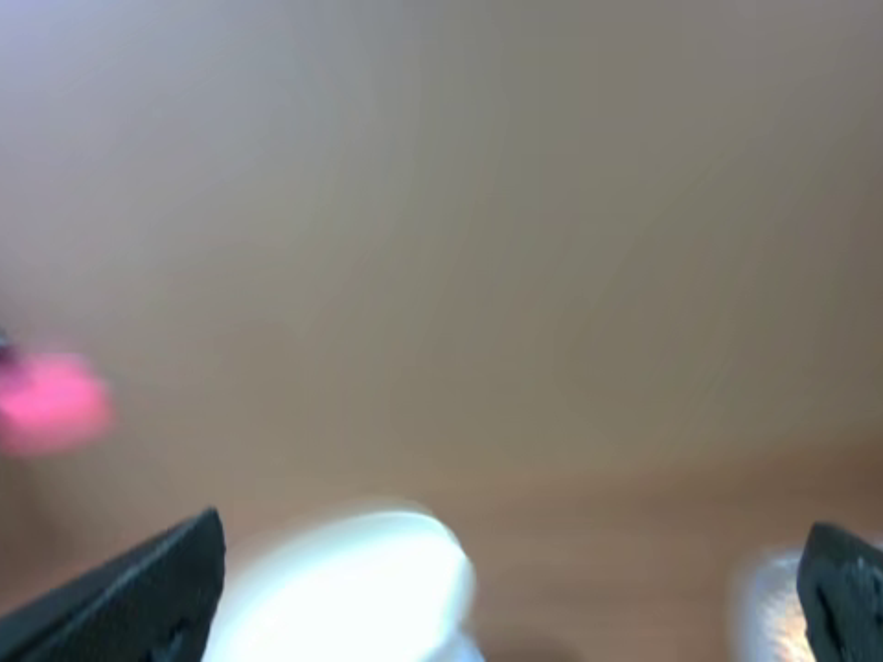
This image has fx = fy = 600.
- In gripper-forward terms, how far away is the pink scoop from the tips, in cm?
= 22.9
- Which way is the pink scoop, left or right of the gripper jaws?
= left
